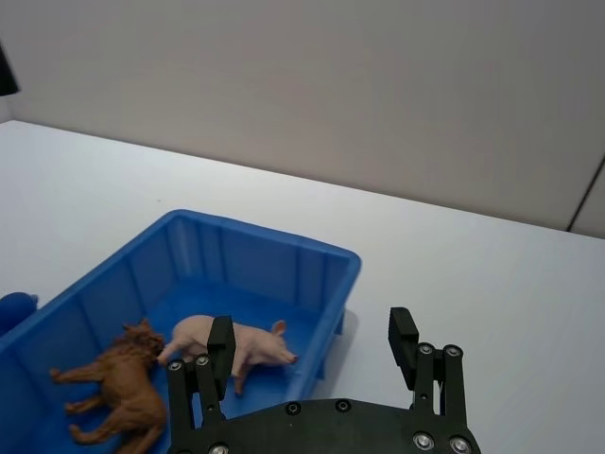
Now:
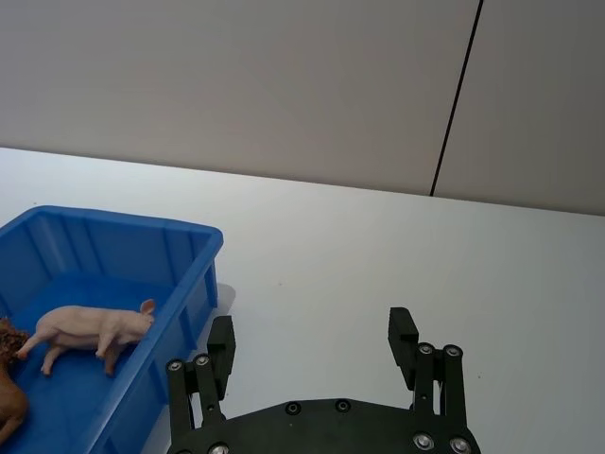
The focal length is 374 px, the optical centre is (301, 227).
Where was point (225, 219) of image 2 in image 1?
[342, 237]
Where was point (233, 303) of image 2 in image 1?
[356, 331]
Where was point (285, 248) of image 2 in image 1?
[409, 275]
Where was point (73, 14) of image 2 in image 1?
[212, 24]
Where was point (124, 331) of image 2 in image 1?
[255, 351]
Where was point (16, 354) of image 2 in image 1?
[156, 359]
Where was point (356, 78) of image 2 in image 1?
[501, 95]
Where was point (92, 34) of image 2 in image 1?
[226, 42]
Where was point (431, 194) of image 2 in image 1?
[568, 229]
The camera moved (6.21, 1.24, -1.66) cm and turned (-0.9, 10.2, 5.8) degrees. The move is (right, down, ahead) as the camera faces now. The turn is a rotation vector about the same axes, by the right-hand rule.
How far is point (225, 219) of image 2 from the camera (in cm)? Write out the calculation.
Same point in image 1: (342, 237)
Lens distortion: small
With the camera's turn undone = (342, 237) rotated by (0.9, -10.2, -5.8) degrees = (276, 230)
Parallax in x = 276 − 225 = 51 px
Pixels from centre = 276 − 301 = -25 px
Depth = (focal length × move right − pixels from centre × move ahead) ÷ parallax = (374 × 6.21 − (-25) × (-1.66)) ÷ 51 = (2322.54 − 41.5) ÷ 51 = 2281.04 ÷ 51 = 44.7 cm
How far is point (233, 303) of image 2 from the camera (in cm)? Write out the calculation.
Same point in image 1: (356, 331)
Lens distortion: small
With the camera's turn undone = (356, 331) rotated by (0.9, -10.2, -5.8) degrees = (299, 321)
Parallax in x = 299 − 233 = 66 px
Pixels from centre = 299 − 301 = -2 px
Depth = (focal length × move right − pixels from centre × move ahead) ÷ parallax = (374 × 6.21 − (-2) × (-1.66)) ÷ 66 = (2322.54 − 3.32) ÷ 66 = 2319.22 ÷ 66 = 35.1 cm
